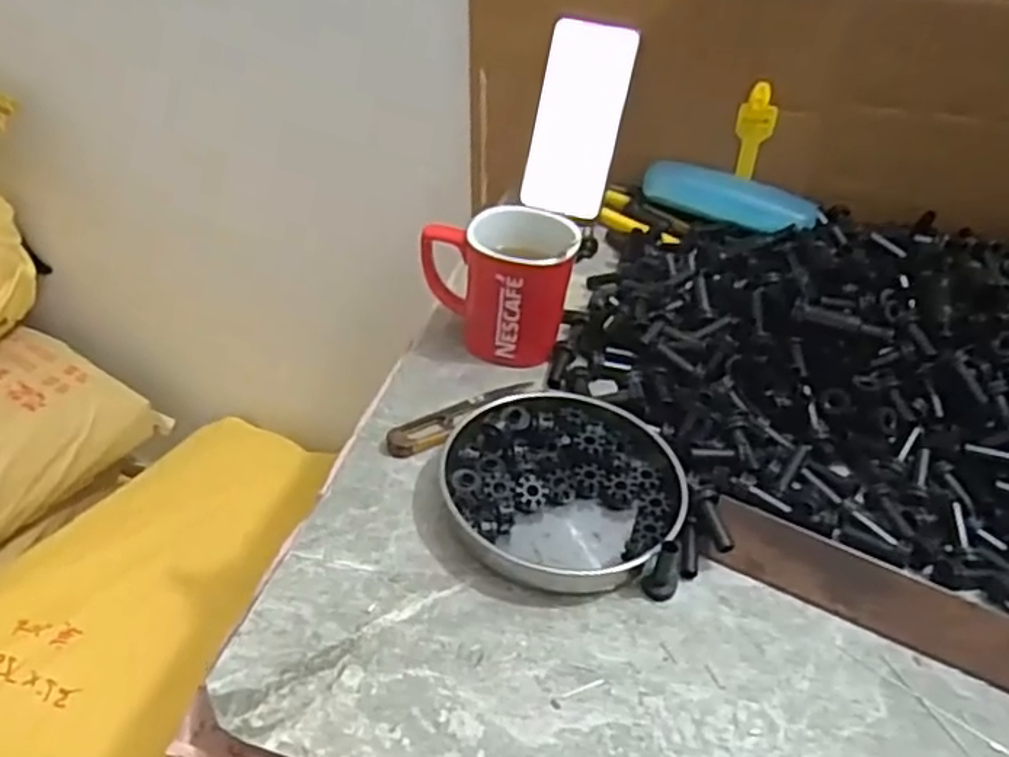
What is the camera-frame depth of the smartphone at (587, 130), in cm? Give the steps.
Opposite edges: (600, 23), (557, 214)
Physical size across the line of sight ≈ 17.2 cm
Apparent size = sqrt((600 - 557)^2 + (214 - 23)^2) = 196 px
Focal length ≈ 820 px
Distance = focal length * physical size / apparent size = 820 * 17.2 / 196 = 72.0 cm
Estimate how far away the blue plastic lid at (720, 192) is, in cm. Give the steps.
Opposite edges: (642, 176), (818, 220)
Physical size across the line of sight ≈ 16.0 cm
Apparent size = sqrt((818 - 642)^2 + (220 - 176)^2) = 181 px
Distance = focal length * physical size / apparent size = 820 * 16.0 / 181 = 72.5 cm
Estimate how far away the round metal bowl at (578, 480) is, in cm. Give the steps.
Opposite edges: (439, 487), (687, 487)
Physical size across the line of sight ≈ 14.5 cm
Apparent size = 687 - 439 = 248 px
Distance = focal length * physical size / apparent size = 820 * 14.5 / 248 = 47.9 cm
